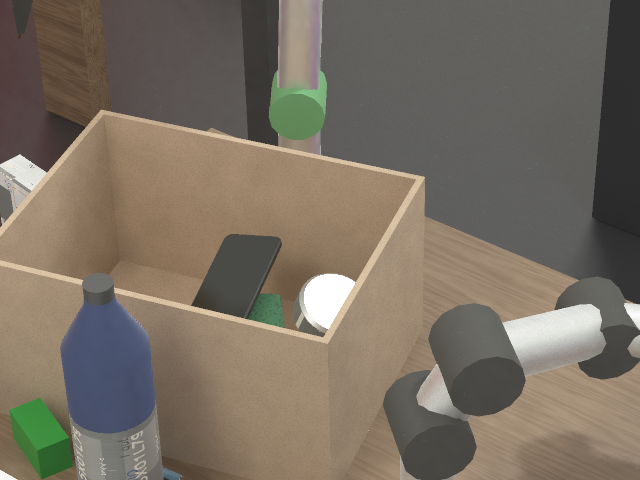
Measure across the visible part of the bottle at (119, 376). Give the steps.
True size ≈ 8.5 cm
Edges: (65, 382), (152, 374)
Apparent size = sqrt((152 - 65)^2 + (382 - 374)^2) = 87 px
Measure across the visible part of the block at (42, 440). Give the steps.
True size ≈ 8.6 cm
Edges: (20, 406), (62, 470)
Apparent size = sqrt((62 - 20)^2 + (470 - 406)^2) = 77 px
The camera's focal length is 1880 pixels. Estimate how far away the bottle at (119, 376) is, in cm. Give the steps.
Distance = focal length * true size / apparent size = 1880 * 8.5 / 87 = 183.7 cm
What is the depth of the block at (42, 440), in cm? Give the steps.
Distance = focal length * true size / apparent size = 1880 * 8.6 / 77 = 210.0 cm
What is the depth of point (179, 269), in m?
2.297
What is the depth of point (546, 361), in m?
1.857
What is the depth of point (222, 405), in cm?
197.1
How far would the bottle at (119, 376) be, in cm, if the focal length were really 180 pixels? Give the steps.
Distance = focal length * true size / apparent size = 180 * 8.5 / 87 = 17.6 cm
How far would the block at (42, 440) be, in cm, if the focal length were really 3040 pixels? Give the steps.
Distance = focal length * true size / apparent size = 3040 * 8.6 / 77 = 339.5 cm
